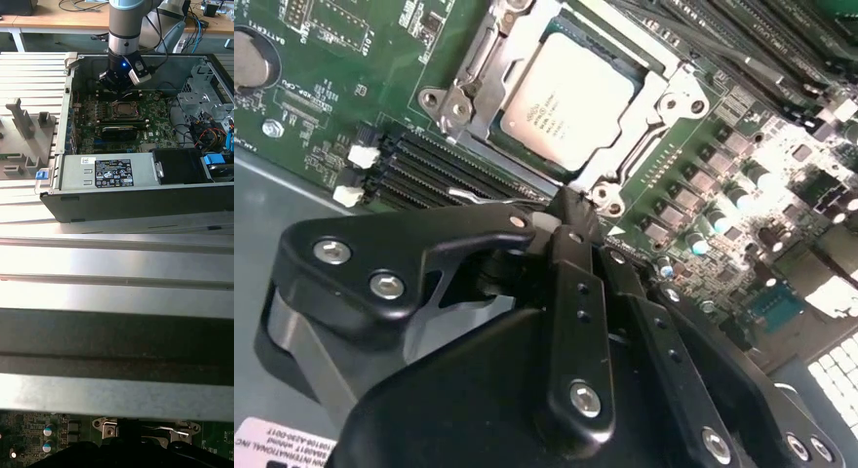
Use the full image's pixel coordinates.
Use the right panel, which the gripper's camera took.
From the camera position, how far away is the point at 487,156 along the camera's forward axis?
0.170 meters

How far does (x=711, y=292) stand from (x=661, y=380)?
0.154 meters

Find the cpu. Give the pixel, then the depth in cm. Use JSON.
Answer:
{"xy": [571, 102], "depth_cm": 15.1}

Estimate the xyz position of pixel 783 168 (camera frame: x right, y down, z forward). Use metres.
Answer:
(0.109, -0.029, 0.175)

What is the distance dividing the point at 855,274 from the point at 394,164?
21.0 centimetres

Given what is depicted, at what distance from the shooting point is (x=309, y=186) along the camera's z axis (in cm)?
17.6

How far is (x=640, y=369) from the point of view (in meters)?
0.083

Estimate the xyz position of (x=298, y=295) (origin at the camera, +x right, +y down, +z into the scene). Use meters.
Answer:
(-0.044, 0.011, 0.068)

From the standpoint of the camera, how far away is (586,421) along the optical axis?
0.059m

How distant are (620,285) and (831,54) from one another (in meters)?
0.125

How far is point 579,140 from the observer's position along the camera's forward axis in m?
0.159

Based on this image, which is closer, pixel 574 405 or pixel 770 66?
pixel 574 405

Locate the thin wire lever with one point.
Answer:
(468, 196)

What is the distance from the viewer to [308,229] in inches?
2.92

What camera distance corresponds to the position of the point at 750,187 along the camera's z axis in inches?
7.04

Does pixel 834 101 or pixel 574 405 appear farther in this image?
pixel 834 101

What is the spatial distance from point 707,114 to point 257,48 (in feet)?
0.585

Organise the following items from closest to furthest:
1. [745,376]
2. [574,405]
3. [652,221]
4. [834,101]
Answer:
[574,405] < [745,376] < [834,101] < [652,221]

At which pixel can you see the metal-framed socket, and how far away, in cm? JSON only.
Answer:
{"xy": [465, 93], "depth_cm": 15.1}

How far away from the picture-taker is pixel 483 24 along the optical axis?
0.140 metres
